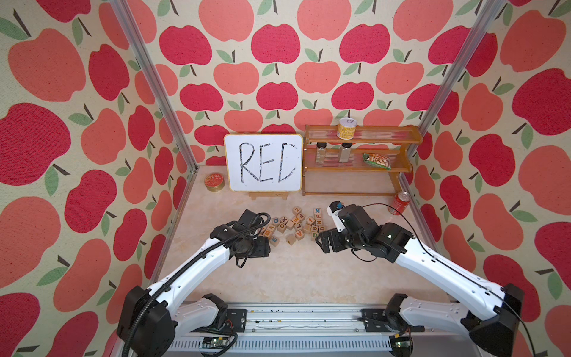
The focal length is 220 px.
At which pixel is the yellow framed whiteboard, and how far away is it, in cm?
(257, 162), 99.3 cm
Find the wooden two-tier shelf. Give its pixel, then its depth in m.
(374, 162), 0.972 m
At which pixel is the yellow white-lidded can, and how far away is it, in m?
(345, 132), 0.903 m
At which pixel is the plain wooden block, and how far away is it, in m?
(292, 238), 0.941 m
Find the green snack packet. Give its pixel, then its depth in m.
(382, 161), 0.962 m
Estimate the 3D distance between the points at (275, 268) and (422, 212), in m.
0.782
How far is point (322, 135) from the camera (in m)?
1.128
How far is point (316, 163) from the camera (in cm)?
104.1
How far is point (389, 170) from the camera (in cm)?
95.2
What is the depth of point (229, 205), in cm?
106.1
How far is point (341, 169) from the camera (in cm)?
100.8
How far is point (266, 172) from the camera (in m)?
1.009
